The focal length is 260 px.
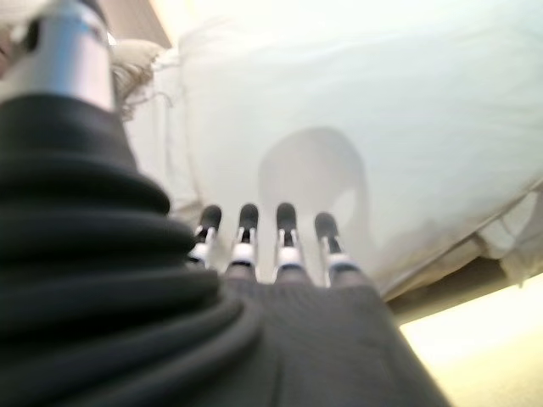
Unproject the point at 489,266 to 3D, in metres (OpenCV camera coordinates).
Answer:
(0.313, 0.107, 0.362)

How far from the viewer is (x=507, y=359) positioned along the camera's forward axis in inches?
15.43

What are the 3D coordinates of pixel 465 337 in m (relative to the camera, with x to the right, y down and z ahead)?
(0.300, 0.215, 0.385)

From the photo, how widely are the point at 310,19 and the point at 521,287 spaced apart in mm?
524

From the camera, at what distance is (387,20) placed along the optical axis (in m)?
0.436

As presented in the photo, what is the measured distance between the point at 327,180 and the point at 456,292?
0.753 ft

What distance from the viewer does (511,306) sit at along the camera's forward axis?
375 millimetres

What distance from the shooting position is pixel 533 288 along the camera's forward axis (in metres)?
0.365

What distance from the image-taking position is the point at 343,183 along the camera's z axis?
346 mm

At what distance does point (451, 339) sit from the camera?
385 millimetres

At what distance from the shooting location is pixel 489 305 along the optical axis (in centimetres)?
37.3

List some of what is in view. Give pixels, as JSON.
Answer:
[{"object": "duvet", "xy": [355, 111]}]

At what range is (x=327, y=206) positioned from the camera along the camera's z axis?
33.8 centimetres
